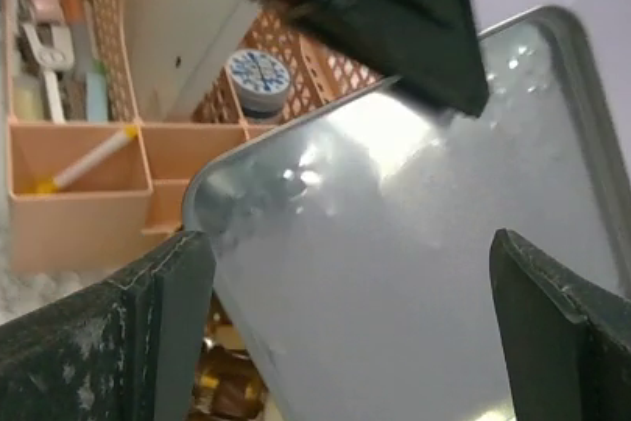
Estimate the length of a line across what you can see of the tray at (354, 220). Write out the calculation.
Actual span ≈ 17.9 cm
Edge pixels: (258, 368), (626, 184)
Apparent span = √((626 − 258)² + (368 − 184)²) = 411 px
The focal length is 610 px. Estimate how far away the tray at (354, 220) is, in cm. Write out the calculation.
Depth = focal length × actual span / apparent span = 610 × 17.9 / 411 = 26.6 cm
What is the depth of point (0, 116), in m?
0.501
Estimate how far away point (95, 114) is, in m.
0.497
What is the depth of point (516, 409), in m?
0.123
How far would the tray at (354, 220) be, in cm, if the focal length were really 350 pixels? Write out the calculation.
Depth = focal length × actual span / apparent span = 350 × 17.9 / 411 = 15.2 cm
